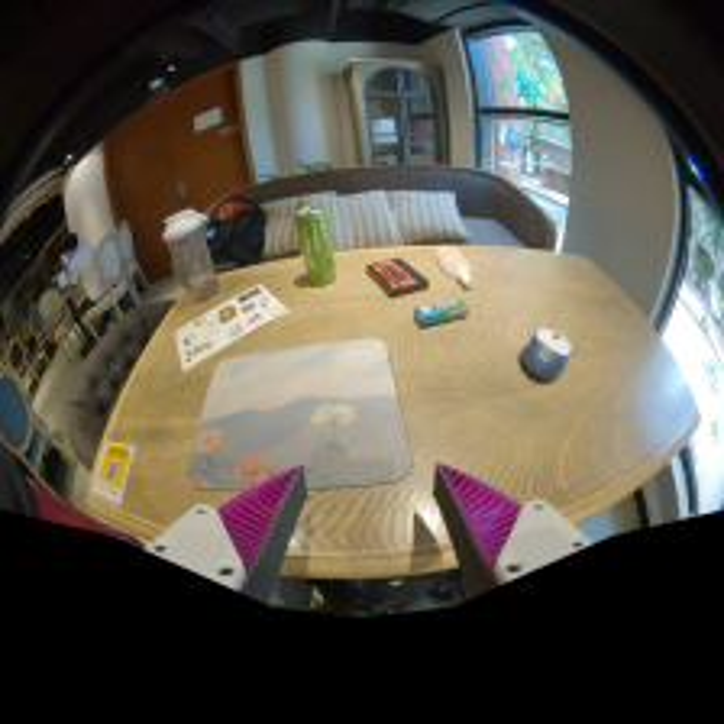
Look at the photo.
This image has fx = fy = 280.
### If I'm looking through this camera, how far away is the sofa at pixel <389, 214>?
119.4 centimetres

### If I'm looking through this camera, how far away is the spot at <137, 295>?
228.2 centimetres

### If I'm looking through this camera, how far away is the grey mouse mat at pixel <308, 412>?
32.9 centimetres

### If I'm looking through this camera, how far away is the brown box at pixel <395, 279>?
50.1 centimetres

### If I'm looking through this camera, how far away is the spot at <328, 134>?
205.8 centimetres

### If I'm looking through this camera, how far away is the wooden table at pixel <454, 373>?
35.2 centimetres

